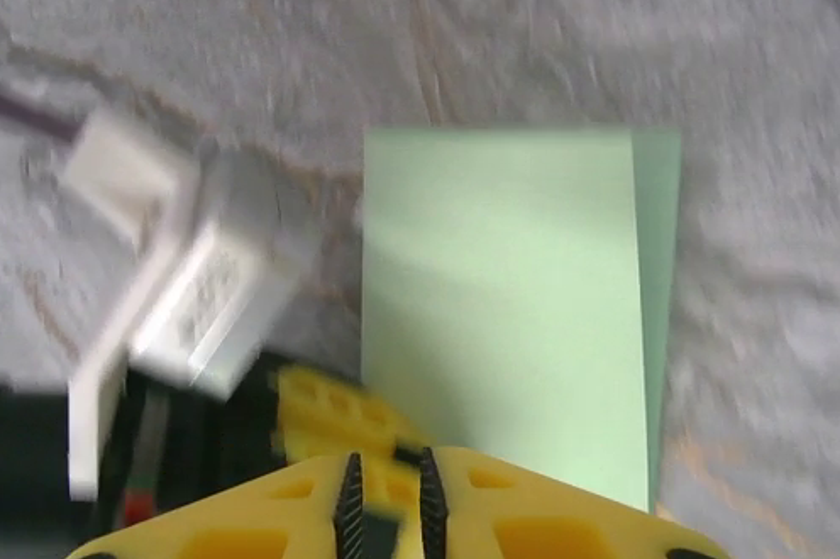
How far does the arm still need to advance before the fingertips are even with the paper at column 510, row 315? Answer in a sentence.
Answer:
The remaining forward travel before the fingers are even with the paper at column 510, row 315 is 9.9 centimetres.
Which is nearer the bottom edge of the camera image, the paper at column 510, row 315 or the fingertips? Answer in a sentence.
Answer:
The fingertips are nearer the bottom of the camera image than the paper at column 510, row 315.
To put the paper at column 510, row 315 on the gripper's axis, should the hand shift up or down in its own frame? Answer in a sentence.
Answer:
In the gripper's frame, pointing straight at the paper at column 510, row 315 requires the gripper to move down.
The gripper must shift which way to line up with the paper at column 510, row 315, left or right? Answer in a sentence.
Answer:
From the hand's current position, the paper at column 510, row 315 is to the right.
